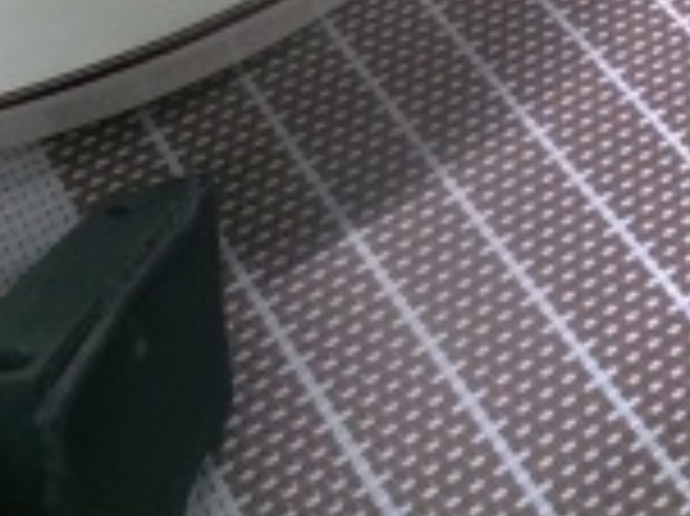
Can you tell how far the placemat at [591, 198] is from the camera (inches)? -> 4
How far off is point [84, 372] from whoever took this picture (inches)? -> 3
closer one? point [79, 38] / point [217, 440] -> point [217, 440]
Give me the depth of point [376, 84]. Report lengths in inches. -> 5
